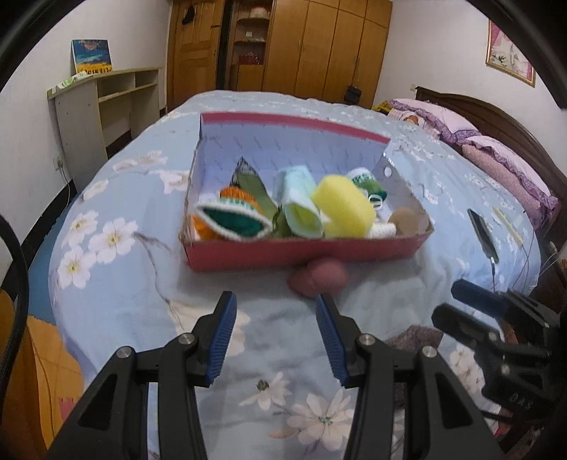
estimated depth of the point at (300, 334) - 6.8 in.
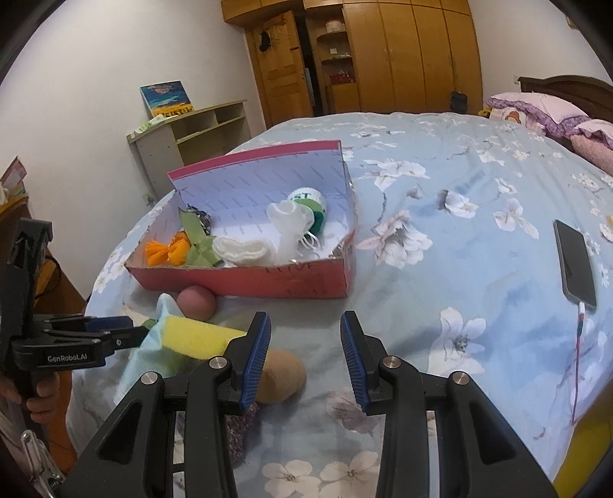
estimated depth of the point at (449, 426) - 1.9 in.
